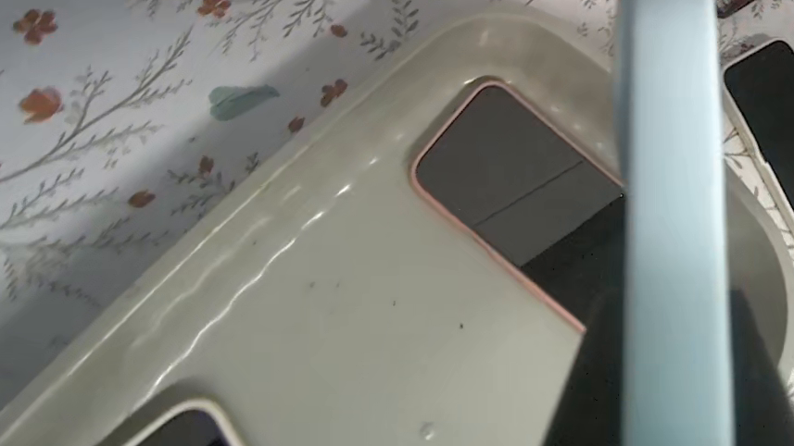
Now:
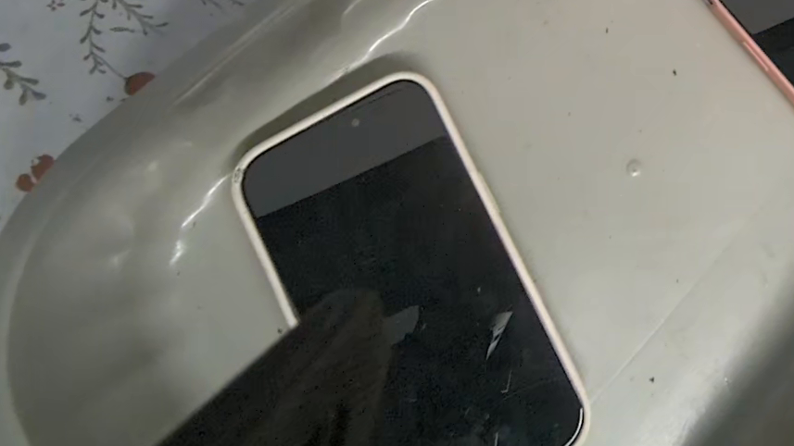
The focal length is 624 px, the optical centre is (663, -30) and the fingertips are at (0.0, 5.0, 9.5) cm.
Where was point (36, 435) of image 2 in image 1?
out of view
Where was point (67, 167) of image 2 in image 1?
out of view
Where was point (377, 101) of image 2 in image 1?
[159, 438]
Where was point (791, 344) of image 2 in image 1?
out of view
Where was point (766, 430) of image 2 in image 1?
out of view
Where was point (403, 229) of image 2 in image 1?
out of view
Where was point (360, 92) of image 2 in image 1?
[142, 435]
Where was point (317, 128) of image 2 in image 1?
out of view
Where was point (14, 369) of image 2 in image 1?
out of view
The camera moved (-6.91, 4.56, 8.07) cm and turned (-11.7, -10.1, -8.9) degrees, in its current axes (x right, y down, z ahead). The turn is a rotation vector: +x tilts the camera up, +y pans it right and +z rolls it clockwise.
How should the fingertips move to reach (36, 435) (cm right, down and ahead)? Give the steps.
Match in image 1: out of view, so can't triangulate
Depth ≈ 16.0 cm
Right of the camera ≈ -16.2 cm
Down from the camera ≈ 11.2 cm
Offset = (right, down, depth) − fingertips = (-16.2, 11.2, 16.0) − (0.0, 5.0, 9.5) = (-16.2, 6.2, 6.5) cm
Would the fingertips close on that exact spot? no
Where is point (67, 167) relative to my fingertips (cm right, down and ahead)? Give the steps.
Match in image 1: out of view, so can't triangulate
Depth ≈ 17.1 cm
Right of the camera ≈ -16.4 cm
Down from the camera ≈ 5.1 cm
Offset = (right, down, depth) − fingertips = (-16.4, 5.1, 17.1) − (0.0, 5.0, 9.5) = (-16.4, 0.1, 7.6) cm
Would the fingertips close on that exact spot? no
